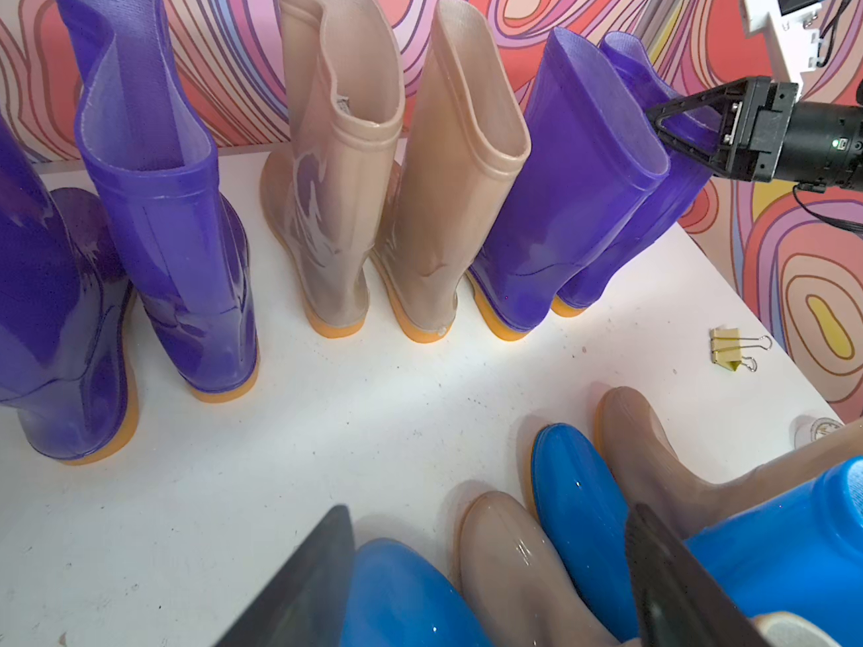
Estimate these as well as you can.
If we keep only the pixel columns to the right of the purple boot at [122, 3]'s center, is the glossy beige rubber boot at [325, 177]'s center kept?
A. yes
B. no
A
A point further along the ray from the purple boot at [122, 3] past the glossy beige rubber boot at [325, 177] lies on which side of the glossy beige rubber boot at [325, 177], right or left?
A. left
B. right
B
Compared with the purple boot at [122, 3], does the glossy beige rubber boot at [325, 177] have more room between it and the photo's bottom edge?
A. no
B. yes
A
Scanning the photo from top to bottom, which of the glossy beige rubber boot at [325, 177] or the purple boot at [122, 3] would you reach last?
A. the purple boot
B. the glossy beige rubber boot
B
